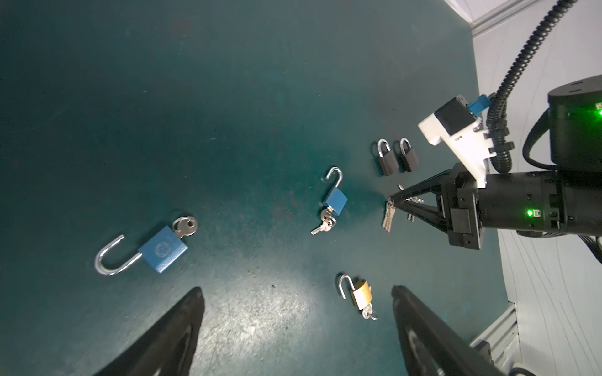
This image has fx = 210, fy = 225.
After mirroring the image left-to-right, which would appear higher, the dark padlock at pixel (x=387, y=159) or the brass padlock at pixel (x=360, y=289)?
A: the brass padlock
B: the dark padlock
B
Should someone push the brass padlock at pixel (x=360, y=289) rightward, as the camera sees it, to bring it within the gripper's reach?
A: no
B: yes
A
